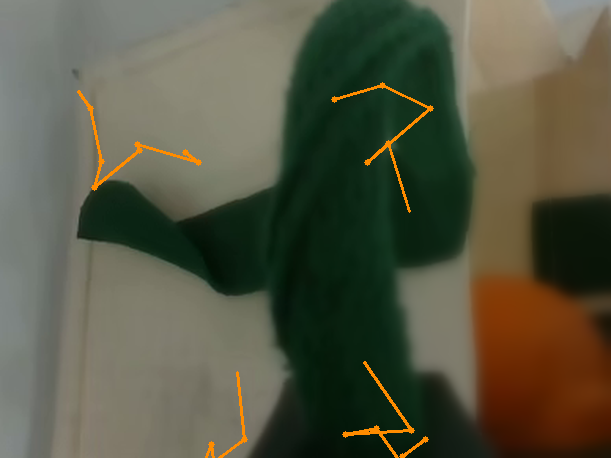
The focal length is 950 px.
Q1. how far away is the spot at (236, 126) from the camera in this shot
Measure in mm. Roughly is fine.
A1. 441

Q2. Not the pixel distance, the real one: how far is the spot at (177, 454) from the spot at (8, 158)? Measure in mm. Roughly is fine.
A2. 159

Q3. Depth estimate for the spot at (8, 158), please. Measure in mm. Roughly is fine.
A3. 456

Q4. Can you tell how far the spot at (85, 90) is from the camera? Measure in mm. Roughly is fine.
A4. 465

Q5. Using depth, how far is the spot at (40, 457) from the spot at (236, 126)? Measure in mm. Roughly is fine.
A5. 171

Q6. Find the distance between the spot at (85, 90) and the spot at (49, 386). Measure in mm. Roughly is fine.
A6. 141

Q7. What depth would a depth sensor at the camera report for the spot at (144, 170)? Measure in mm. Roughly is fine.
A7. 455

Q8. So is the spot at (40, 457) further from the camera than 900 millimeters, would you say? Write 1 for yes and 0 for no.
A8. 0

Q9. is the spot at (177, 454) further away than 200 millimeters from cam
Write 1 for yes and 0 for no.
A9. 1

